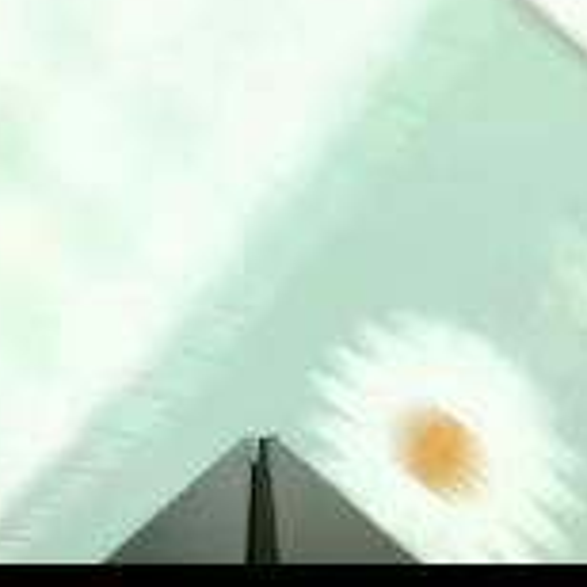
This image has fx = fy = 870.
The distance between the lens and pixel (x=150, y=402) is 0.509 metres.
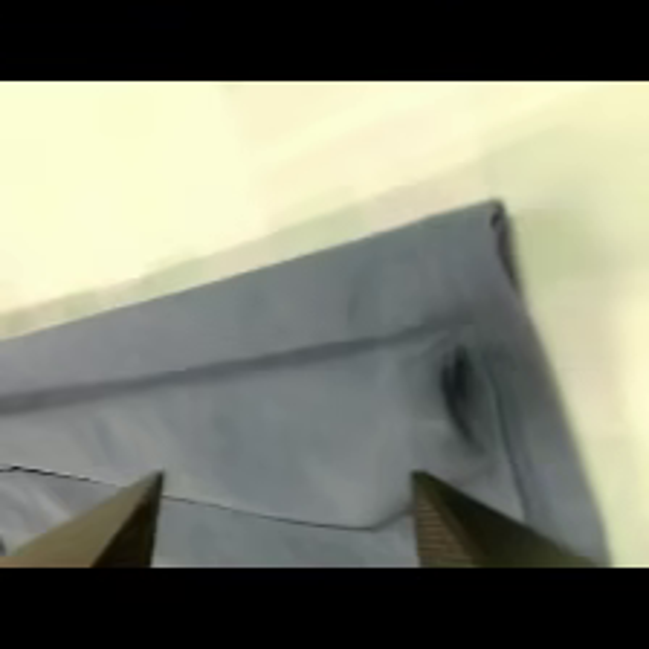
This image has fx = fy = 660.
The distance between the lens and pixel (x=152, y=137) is 0.249 metres.
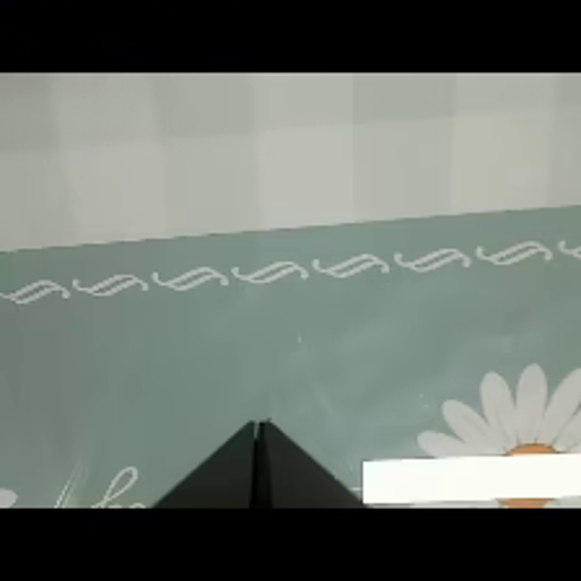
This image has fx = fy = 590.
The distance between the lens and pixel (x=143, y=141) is 0.261 metres.
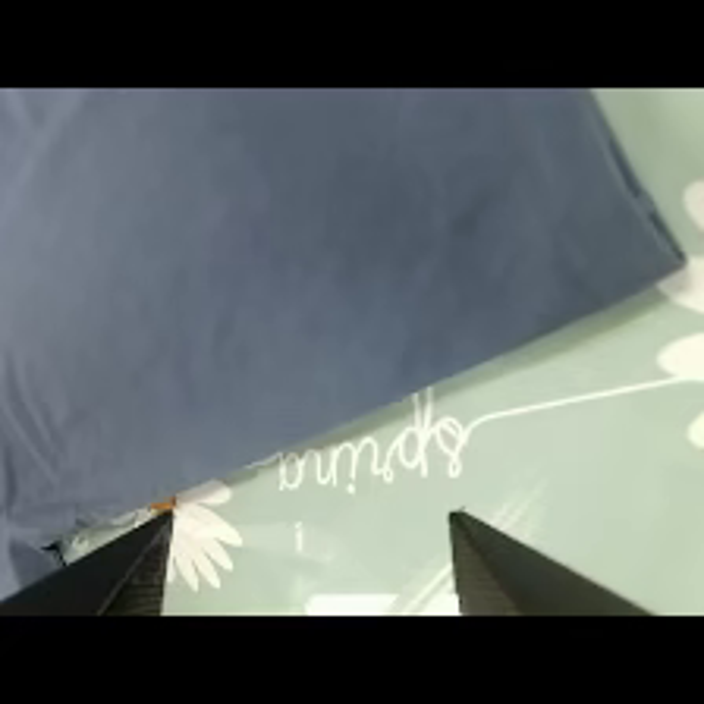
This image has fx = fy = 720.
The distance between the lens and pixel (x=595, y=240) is 0.197 metres.
